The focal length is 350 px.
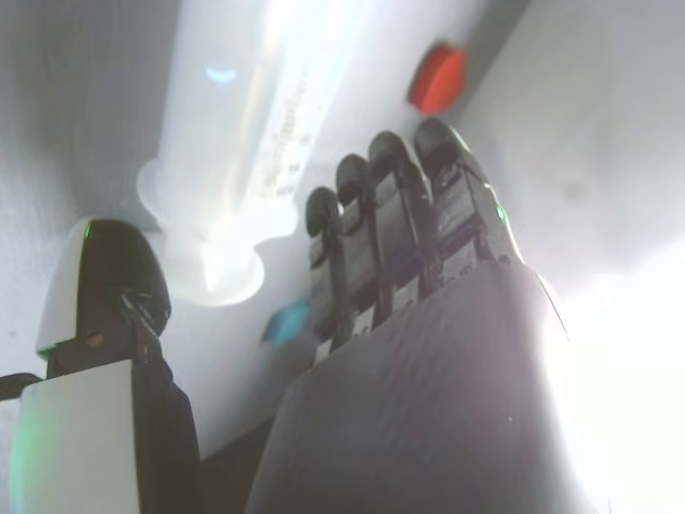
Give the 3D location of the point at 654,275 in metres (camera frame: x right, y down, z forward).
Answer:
(0.280, 0.009, 0.329)

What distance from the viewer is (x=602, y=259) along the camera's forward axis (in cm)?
35.6

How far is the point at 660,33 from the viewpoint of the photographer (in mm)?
299

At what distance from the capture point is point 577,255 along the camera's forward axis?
0.371m

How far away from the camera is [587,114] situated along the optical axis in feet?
1.124

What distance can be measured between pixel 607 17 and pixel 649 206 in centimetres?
18.3

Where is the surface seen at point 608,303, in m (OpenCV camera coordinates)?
(0.256, 0.038, 0.359)

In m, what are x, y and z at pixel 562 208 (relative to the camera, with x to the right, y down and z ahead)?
(0.214, -0.063, 0.372)

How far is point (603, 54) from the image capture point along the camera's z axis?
0.327 m

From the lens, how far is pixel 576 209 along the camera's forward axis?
1.193 ft

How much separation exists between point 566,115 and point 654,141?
83 millimetres

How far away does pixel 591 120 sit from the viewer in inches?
13.44

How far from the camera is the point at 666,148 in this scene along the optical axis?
30.7 centimetres

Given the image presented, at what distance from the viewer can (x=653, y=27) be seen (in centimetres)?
30.1
